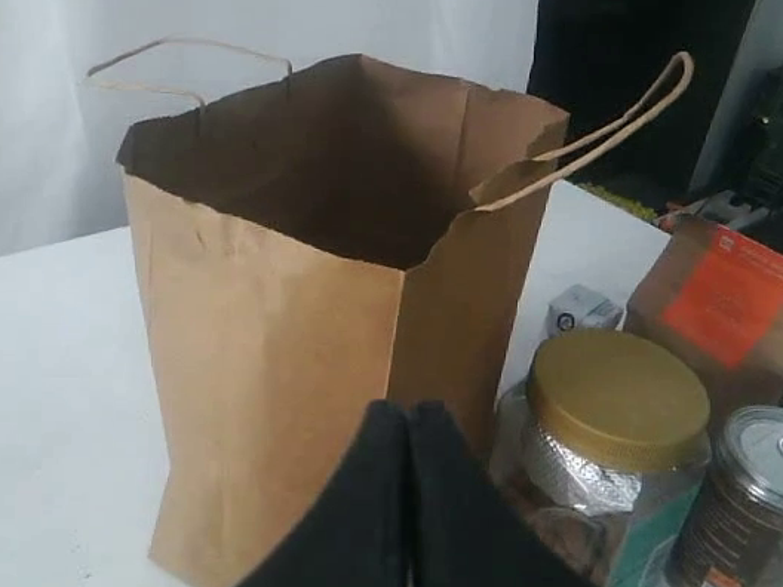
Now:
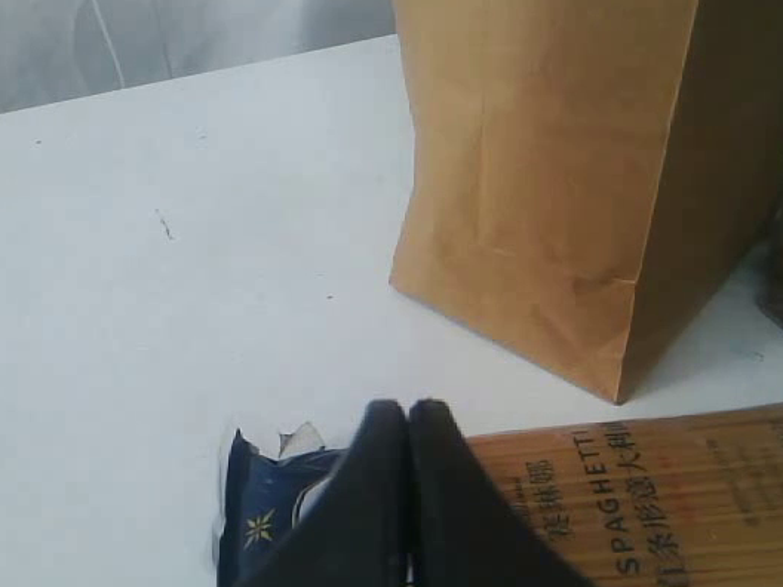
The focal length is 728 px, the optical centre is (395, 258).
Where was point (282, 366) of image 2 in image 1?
out of view
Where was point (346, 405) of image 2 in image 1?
out of view
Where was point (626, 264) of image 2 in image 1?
out of view
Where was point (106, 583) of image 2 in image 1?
out of view
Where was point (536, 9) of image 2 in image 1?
[259, 425]
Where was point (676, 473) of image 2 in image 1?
out of view
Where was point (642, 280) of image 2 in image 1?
out of view
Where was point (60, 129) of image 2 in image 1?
out of view
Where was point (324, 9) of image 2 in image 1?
[97, 189]
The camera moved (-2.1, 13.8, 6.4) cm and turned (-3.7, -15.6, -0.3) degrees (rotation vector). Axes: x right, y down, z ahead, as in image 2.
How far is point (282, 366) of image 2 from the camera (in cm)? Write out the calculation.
In image 1: out of view, so can't triangulate
Estimated depth: about 36.8 cm
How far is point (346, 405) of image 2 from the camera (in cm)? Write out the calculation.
In image 1: out of view, so can't triangulate
Estimated depth: about 34.4 cm
